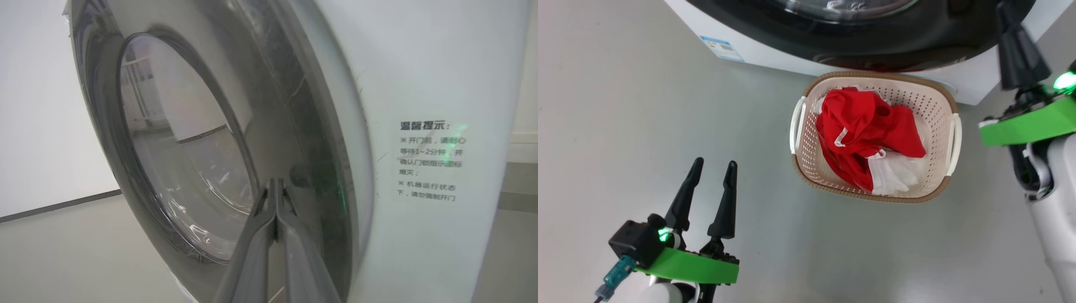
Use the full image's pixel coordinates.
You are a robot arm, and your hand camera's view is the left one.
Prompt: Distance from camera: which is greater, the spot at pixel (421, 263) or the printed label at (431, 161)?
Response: The spot at pixel (421, 263)

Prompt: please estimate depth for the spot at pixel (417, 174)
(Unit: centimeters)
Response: About 11 cm

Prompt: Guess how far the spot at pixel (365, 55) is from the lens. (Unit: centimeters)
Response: About 11 cm

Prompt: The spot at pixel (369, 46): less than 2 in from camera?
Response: No

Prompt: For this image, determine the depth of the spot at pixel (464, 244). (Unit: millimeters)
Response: About 106 mm

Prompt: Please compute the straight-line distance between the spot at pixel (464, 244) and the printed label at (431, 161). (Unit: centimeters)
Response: About 5 cm

